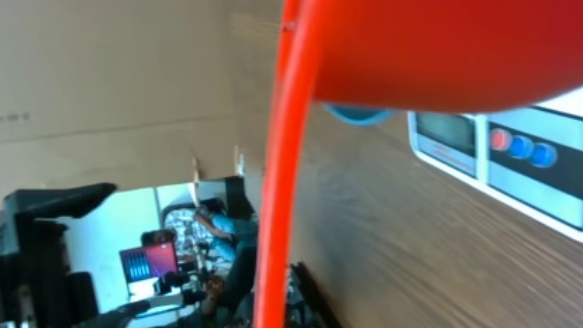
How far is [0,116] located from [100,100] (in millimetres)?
194

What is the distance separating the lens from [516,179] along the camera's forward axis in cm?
24.7

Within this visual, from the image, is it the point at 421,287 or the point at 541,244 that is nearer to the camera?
the point at 541,244

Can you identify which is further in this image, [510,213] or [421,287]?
[421,287]

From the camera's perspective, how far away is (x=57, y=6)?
2.805 ft

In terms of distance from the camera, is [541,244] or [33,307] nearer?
[541,244]

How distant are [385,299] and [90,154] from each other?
0.747 meters

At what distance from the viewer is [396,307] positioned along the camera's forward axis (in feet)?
1.440

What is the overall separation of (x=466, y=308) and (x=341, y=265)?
0.241 m

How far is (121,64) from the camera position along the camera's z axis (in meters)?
0.928

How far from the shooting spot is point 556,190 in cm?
22.3

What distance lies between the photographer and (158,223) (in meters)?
3.638

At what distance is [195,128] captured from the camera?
1029 mm

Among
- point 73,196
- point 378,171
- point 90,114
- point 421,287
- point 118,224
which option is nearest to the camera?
point 73,196

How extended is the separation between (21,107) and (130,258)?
2552 millimetres

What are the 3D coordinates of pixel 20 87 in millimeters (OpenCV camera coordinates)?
(-536, -150, 876)

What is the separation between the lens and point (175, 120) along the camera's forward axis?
3.296ft

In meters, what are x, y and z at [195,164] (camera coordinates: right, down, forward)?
(-0.227, 0.001, 1.058)

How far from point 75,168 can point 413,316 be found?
2.658 feet

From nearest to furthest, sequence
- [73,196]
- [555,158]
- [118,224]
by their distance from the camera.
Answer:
[555,158]
[73,196]
[118,224]

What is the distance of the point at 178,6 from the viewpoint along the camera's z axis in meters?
0.930

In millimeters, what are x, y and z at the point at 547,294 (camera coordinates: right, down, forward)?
(144, 74, 260)

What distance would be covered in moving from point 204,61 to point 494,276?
0.813 m
